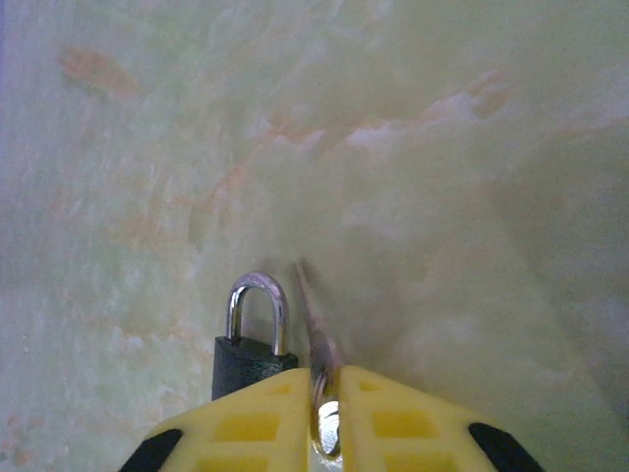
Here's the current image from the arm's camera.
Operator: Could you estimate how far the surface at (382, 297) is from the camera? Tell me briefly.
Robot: It's about 96 mm away.
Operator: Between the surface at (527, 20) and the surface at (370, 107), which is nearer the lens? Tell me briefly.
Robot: The surface at (527, 20) is nearer.
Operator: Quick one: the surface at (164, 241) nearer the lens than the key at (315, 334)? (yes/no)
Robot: no
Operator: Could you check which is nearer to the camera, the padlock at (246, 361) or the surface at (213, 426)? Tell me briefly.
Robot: It's the surface at (213, 426).
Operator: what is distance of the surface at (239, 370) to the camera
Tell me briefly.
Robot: Roughly 112 mm from the viewpoint.
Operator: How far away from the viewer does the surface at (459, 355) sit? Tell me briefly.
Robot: It's roughly 83 mm from the lens.
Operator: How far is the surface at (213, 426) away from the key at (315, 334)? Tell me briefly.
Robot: Roughly 48 mm.
